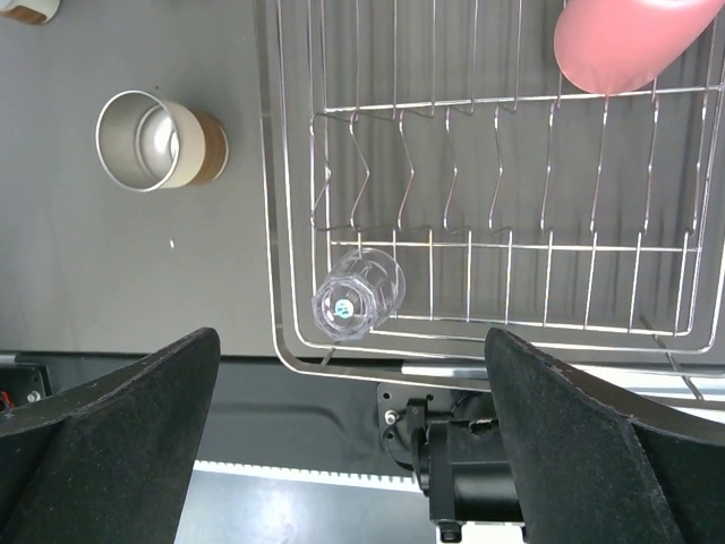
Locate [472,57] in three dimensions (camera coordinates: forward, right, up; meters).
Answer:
(0.344, 0.086, 0.171)

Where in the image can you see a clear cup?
[357, 295]

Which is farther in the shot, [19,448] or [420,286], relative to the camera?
[420,286]

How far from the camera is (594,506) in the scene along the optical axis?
0.263 ft

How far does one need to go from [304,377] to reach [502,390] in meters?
0.332

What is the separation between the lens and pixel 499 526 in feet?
0.805

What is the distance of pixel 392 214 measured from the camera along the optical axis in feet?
1.270

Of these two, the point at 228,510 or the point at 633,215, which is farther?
the point at 228,510

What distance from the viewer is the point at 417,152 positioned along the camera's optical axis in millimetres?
371

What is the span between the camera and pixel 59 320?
511 mm

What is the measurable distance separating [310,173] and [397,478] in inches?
11.93

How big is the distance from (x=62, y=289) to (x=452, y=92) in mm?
467

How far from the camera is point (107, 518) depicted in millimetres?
83

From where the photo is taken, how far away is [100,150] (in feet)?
1.161

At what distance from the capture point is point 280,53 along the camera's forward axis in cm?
38.3

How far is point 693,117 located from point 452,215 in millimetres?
184

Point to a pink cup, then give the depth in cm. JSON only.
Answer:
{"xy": [623, 39], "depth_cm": 22.9}

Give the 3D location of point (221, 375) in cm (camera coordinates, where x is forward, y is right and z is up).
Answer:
(46.4, -14.8, -10.5)

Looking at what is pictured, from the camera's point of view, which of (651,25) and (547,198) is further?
(547,198)

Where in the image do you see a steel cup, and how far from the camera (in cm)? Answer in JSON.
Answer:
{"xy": [160, 138], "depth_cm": 39.7}
